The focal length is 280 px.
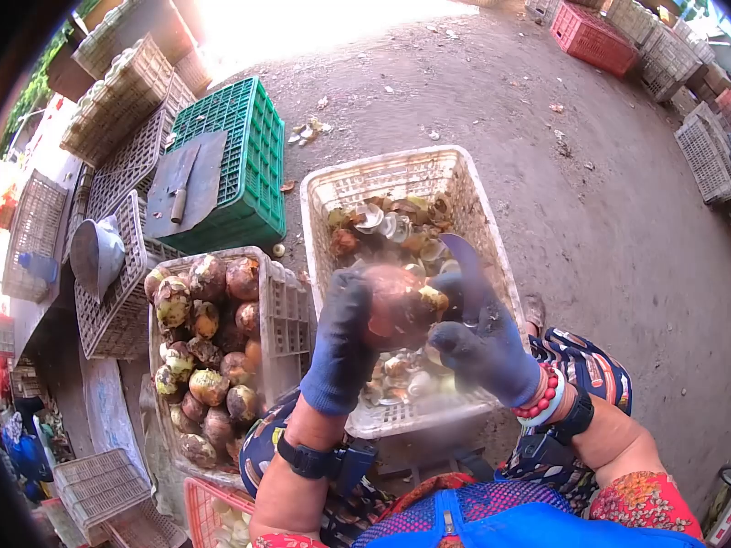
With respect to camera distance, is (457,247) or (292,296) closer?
(457,247)

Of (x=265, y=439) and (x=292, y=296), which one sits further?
(x=292, y=296)

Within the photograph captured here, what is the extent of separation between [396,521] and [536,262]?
0.782 metres

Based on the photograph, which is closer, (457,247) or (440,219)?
(457,247)

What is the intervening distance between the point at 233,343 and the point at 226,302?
0.094 meters

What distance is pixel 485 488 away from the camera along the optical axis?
23.7 centimetres

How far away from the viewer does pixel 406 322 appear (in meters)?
0.234

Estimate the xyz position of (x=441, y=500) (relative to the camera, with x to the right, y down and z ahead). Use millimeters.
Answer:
(79, 259, 236)

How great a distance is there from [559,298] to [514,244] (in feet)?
0.727

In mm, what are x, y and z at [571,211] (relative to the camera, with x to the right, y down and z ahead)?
(706, -234, 773)

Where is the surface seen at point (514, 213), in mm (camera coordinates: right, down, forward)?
(465, -201, 791)

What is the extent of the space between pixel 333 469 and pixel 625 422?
1.100ft

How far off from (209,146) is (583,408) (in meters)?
0.944

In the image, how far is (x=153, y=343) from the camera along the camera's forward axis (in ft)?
1.763

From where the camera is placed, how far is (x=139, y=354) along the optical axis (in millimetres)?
777

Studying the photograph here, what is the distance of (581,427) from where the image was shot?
0.197 metres

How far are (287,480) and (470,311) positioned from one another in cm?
25.6

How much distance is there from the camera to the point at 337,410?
263 millimetres

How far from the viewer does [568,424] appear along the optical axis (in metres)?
0.202

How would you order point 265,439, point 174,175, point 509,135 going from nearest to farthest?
point 265,439 < point 174,175 < point 509,135

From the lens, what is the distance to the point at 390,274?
0.255 m

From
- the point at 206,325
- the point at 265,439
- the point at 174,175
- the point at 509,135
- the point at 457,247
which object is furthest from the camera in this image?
the point at 509,135

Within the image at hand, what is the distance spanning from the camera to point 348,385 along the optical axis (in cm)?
26.5
